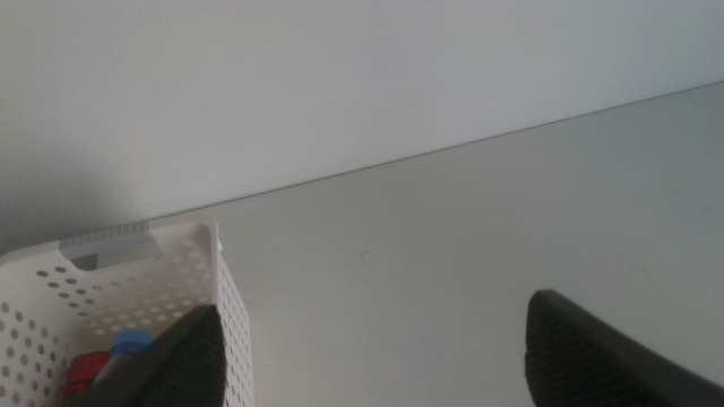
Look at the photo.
Q: Looking at the image, how far left or right of the fingertips is the soda can at column 85, row 370, in mm?
A: left 236 mm
Q: wrist camera vertical offset from the gripper's centerline to the soda can at column 85, row 370
(Unit: mm)
A: down 214 mm
